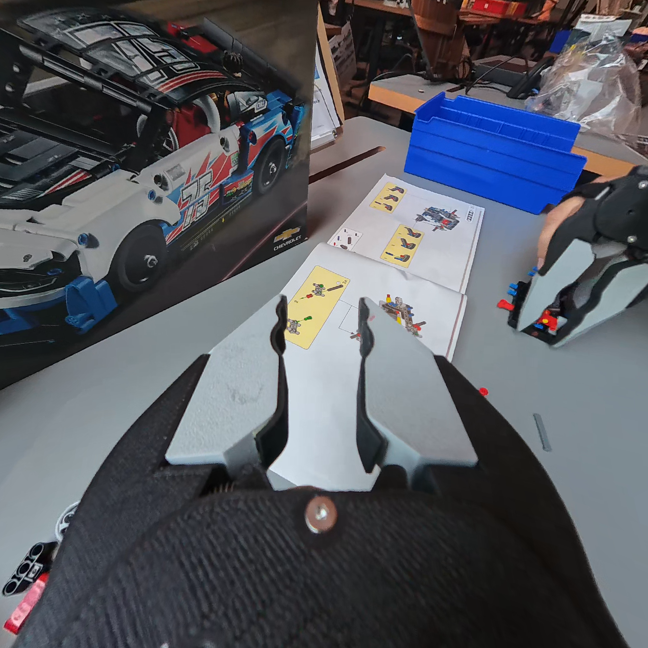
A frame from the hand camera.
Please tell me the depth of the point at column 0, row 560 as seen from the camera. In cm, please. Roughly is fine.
16
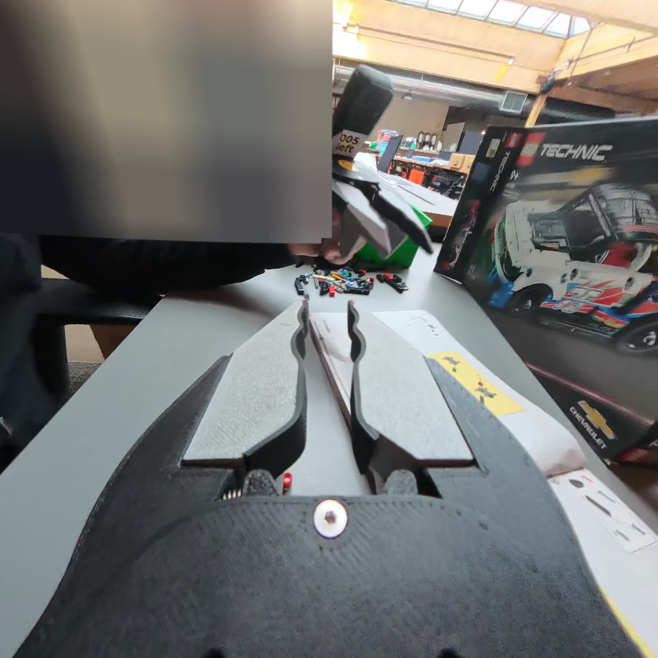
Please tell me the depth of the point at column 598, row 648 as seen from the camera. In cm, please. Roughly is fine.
4
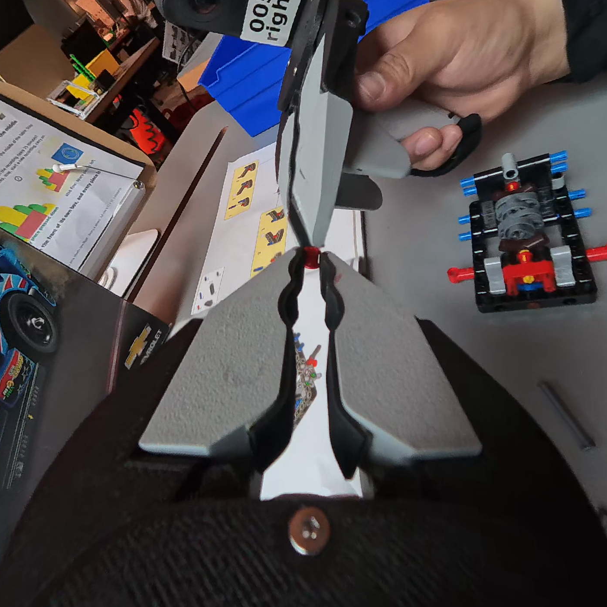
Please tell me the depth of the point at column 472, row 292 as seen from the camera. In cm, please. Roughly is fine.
22
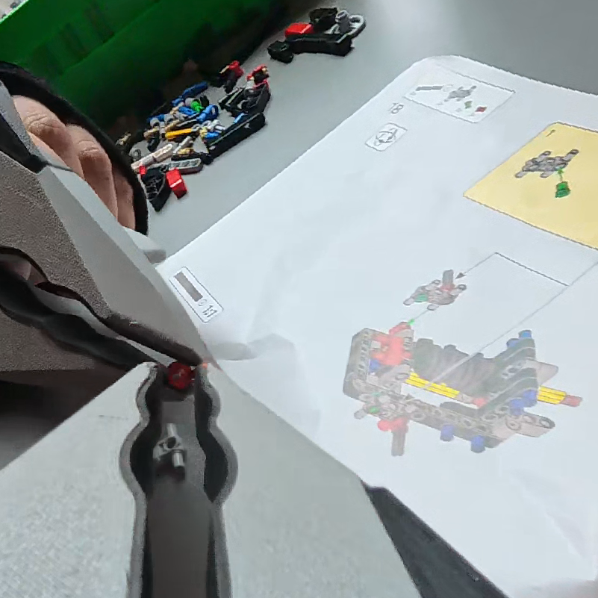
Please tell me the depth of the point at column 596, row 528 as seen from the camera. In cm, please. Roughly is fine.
16
